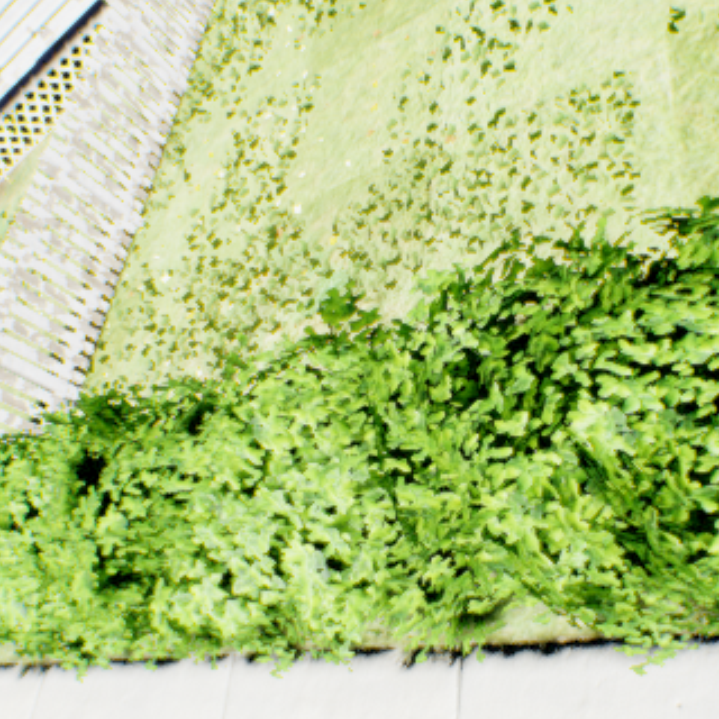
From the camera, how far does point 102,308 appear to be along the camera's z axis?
8739 mm

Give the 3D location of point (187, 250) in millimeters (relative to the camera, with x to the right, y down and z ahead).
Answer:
(-1850, -1168, 8419)

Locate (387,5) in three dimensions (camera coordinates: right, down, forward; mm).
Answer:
(371, -3829, 8277)

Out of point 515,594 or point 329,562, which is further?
point 515,594

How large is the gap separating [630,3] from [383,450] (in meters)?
4.91

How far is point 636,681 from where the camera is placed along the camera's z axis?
3.09m

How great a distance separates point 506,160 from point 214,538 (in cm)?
398

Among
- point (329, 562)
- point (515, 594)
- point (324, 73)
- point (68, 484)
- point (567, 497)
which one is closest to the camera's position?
point (567, 497)

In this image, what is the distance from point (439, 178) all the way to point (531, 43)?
4.77ft

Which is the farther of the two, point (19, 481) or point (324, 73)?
point (324, 73)

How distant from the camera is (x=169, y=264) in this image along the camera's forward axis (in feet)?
28.0

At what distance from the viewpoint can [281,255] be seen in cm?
709

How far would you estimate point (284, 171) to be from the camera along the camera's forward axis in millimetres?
7806

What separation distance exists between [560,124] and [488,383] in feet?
12.0

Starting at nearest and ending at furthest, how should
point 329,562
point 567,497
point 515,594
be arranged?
point 567,497
point 329,562
point 515,594

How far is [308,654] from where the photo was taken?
14.4ft

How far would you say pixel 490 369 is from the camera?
251cm

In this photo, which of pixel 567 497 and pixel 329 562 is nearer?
pixel 567 497

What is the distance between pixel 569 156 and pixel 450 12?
2892 mm

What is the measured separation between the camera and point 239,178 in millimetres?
8486

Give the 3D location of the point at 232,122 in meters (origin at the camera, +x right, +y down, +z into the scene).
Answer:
(-1.48, -2.85, 9.36)

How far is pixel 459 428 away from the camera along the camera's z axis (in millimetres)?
2211

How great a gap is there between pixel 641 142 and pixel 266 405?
337 centimetres
